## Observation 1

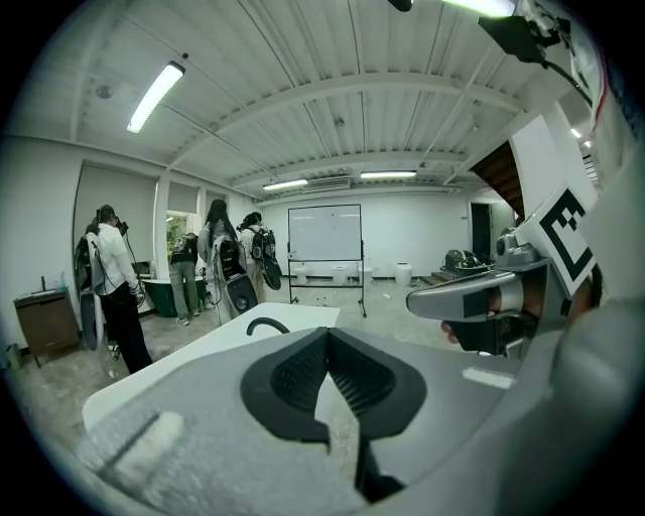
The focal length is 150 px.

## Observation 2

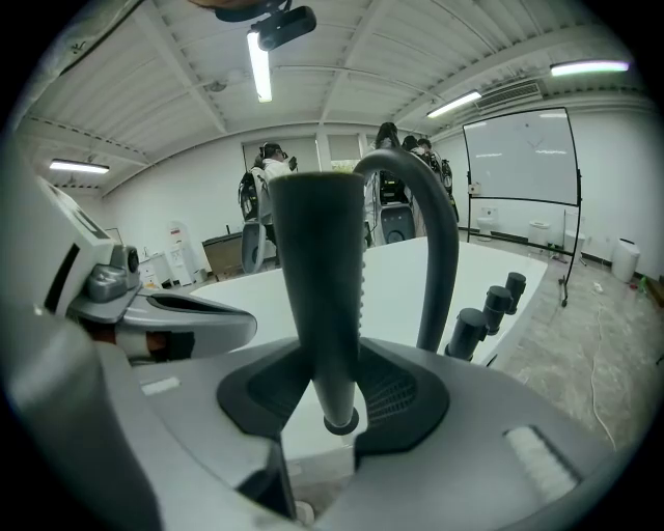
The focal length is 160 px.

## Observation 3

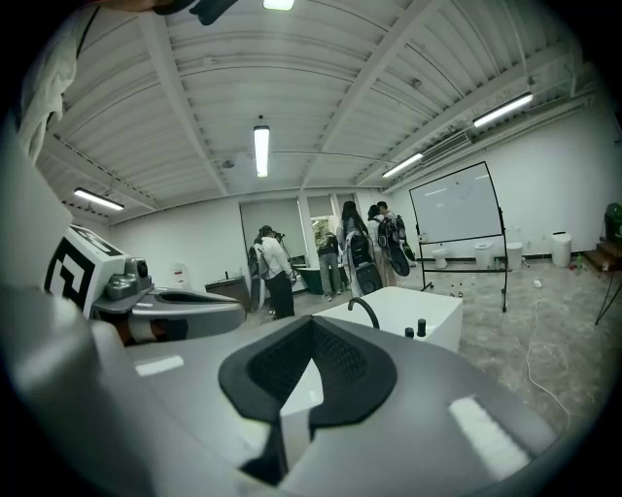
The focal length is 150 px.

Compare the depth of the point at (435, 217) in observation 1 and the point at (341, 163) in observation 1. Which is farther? Between the point at (341, 163) in observation 1 and the point at (435, 217) in observation 1, the one that lies farther from the camera is the point at (435, 217) in observation 1.
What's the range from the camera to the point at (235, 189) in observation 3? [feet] The depth at the point at (235, 189) in observation 3 is 10.0 feet.
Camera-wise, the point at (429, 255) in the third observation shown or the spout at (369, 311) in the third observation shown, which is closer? Depth-wise, of the point at (429, 255) in the third observation shown and the spout at (369, 311) in the third observation shown, the nearer is the spout at (369, 311) in the third observation shown.
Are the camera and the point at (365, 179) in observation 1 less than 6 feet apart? No
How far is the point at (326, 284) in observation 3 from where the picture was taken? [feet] The depth at the point at (326, 284) in observation 3 is 9.2 feet.
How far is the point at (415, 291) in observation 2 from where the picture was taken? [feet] Measured from the camera, the point at (415, 291) in observation 2 is 3.0 feet away.
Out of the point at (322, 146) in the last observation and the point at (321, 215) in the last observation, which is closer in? Comparing the point at (322, 146) in the last observation and the point at (321, 215) in the last observation, the smaller distance from the camera belongs to the point at (322, 146) in the last observation.
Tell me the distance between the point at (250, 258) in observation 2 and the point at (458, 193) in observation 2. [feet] Between the point at (250, 258) in observation 2 and the point at (458, 193) in observation 2, the distance is 14.5 feet.
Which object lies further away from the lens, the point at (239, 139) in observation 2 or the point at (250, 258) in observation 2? Between the point at (239, 139) in observation 2 and the point at (250, 258) in observation 2, the one lying at greater depth is the point at (239, 139) in observation 2.
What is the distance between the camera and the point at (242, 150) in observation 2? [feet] Measured from the camera, the point at (242, 150) in observation 2 is 7.8 feet away.
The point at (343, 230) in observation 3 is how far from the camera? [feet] Measured from the camera, the point at (343, 230) in observation 3 is 5.7 feet away.
